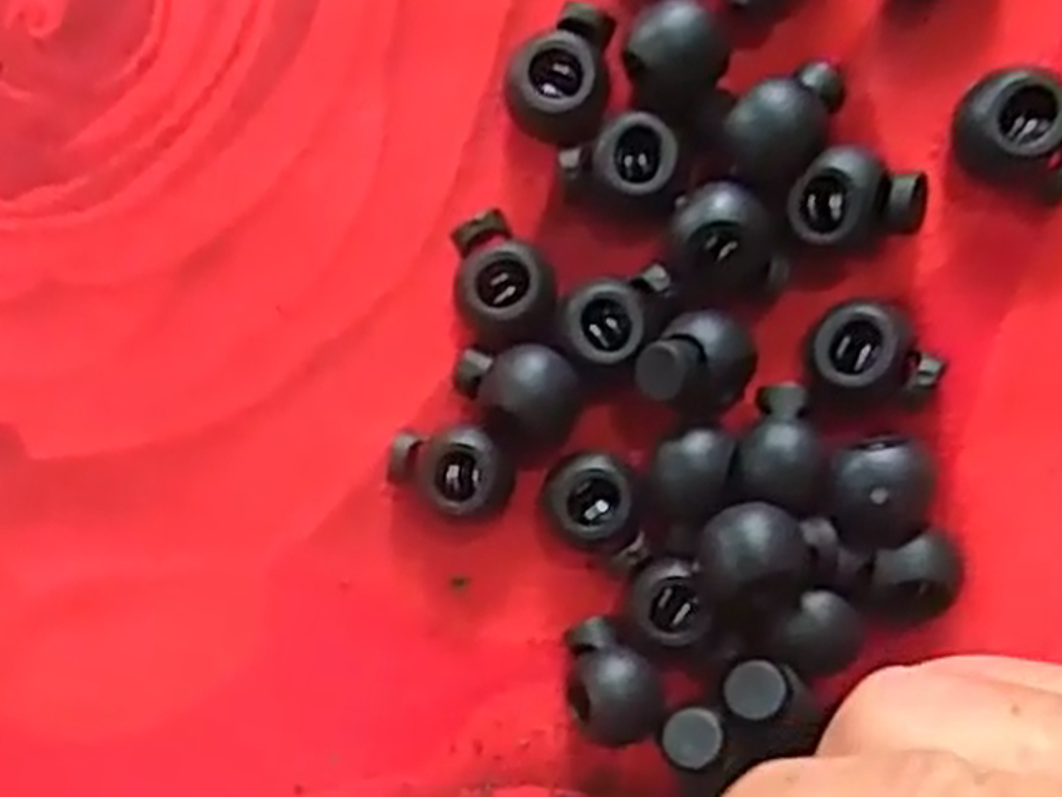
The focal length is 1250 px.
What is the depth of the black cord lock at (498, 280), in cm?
19.2
